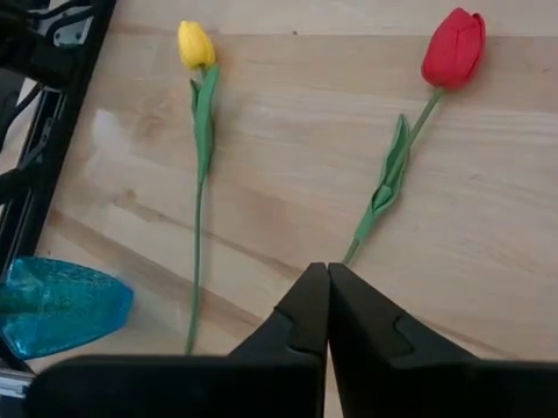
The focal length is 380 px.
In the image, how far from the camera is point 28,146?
0.507 meters

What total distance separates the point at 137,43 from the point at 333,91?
0.932 feet

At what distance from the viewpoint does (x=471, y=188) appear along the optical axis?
0.229 m

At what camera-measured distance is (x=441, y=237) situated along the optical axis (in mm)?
234

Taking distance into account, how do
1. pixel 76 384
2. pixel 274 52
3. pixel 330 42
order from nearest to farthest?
pixel 76 384
pixel 330 42
pixel 274 52

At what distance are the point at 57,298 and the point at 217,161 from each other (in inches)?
6.87

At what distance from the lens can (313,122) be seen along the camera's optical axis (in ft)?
0.984

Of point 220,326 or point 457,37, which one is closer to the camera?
point 457,37

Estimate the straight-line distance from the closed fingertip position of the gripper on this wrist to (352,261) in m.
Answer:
0.160

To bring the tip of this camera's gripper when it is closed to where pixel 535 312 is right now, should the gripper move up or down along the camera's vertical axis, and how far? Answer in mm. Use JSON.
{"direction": "down", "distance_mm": 39}

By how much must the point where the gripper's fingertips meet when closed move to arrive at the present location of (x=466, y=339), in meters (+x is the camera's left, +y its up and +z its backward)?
(-0.097, -0.059, -0.108)

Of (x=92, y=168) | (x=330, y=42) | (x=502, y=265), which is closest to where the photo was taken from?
(x=502, y=265)

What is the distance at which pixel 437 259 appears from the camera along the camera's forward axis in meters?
0.233

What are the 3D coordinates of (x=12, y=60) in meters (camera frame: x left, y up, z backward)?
(0.300, 0.167, -0.430)

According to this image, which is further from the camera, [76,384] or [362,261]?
[362,261]

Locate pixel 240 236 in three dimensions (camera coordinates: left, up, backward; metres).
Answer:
(0.033, -0.023, -0.320)

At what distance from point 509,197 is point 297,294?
0.631 ft

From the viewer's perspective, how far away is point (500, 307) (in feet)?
0.689

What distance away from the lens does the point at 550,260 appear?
201 mm

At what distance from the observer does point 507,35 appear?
0.232 meters

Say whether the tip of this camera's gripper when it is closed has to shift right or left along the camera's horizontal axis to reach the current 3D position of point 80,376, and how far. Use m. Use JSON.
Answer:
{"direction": "left", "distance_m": 0.033}

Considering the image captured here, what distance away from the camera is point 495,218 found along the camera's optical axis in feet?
0.717

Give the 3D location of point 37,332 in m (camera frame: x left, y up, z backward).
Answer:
(0.189, -0.097, -0.297)

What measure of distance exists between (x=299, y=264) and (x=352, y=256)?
1.73 inches

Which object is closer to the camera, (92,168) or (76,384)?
(76,384)

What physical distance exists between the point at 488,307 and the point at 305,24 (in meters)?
0.262

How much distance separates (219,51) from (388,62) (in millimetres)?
179
